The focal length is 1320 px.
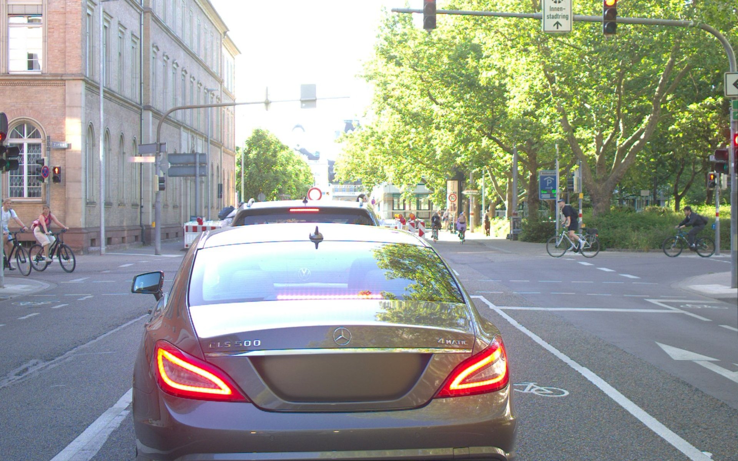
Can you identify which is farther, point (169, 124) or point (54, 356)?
point (169, 124)

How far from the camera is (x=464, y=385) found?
583 cm

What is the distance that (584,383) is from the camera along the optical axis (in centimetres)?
1176

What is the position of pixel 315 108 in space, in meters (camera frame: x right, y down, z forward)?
(-1.84, -4.23, 47.82)

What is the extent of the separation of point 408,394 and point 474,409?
0.30 metres

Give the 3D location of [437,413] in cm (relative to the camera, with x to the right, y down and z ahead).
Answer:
(30, 80, 563)

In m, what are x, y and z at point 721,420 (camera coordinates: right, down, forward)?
(2.65, 1.44, 9.82)

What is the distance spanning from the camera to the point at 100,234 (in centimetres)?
4497

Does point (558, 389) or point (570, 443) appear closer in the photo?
point (570, 443)

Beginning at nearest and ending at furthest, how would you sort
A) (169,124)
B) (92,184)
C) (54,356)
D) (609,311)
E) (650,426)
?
1. (650,426)
2. (54,356)
3. (609,311)
4. (92,184)
5. (169,124)

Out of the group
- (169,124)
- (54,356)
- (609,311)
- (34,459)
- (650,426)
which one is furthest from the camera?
(169,124)

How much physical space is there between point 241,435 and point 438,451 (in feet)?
2.77

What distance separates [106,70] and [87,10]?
315cm

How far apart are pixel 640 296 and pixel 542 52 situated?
2707 cm

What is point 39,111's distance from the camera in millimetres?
44330

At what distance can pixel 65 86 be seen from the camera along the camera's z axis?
1745 inches

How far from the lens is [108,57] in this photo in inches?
1849

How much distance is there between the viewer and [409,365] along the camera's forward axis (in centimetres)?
577

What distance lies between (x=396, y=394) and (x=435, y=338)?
1.04ft

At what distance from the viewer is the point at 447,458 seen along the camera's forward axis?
5.83 metres

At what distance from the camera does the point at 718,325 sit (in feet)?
61.0

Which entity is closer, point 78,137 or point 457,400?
point 457,400

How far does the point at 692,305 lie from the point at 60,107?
1086 inches
